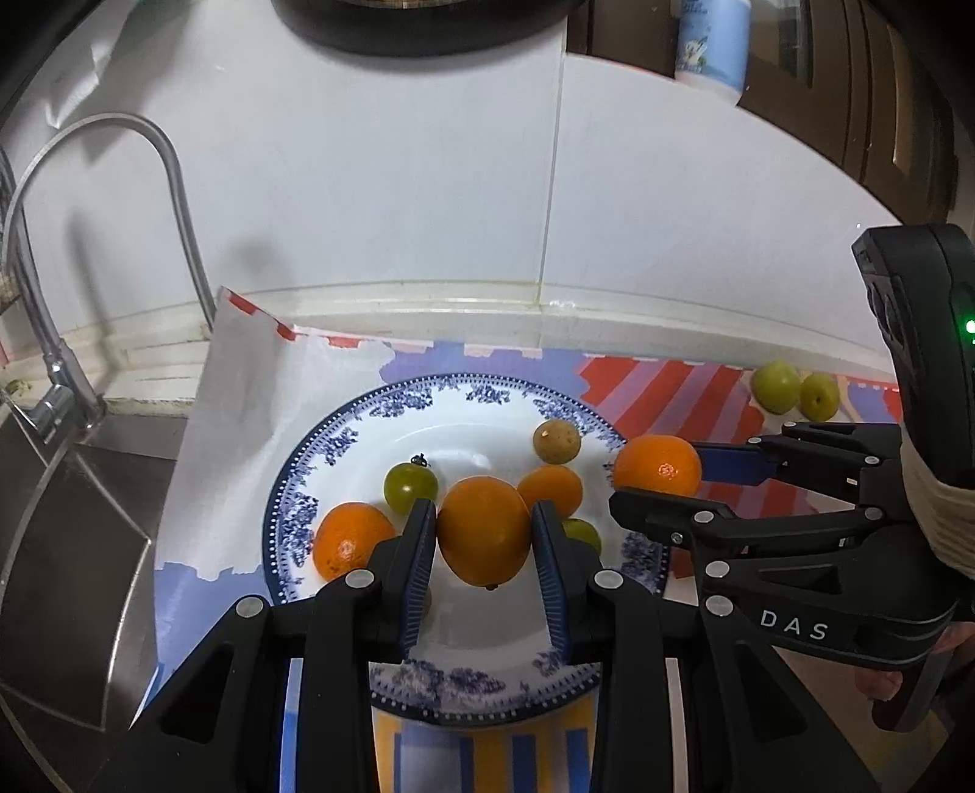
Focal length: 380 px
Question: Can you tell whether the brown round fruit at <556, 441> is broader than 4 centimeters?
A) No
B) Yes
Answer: A)

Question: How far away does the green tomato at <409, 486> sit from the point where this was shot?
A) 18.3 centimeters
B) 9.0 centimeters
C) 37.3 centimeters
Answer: A)

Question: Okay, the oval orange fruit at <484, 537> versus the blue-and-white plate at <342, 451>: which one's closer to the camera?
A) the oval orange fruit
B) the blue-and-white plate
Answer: A)

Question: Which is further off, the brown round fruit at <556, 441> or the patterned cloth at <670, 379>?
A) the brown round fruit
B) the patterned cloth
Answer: B)

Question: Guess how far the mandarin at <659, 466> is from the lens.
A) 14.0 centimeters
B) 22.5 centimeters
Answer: A)

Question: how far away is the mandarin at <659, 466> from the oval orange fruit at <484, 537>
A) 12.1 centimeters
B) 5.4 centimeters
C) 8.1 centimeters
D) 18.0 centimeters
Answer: C)

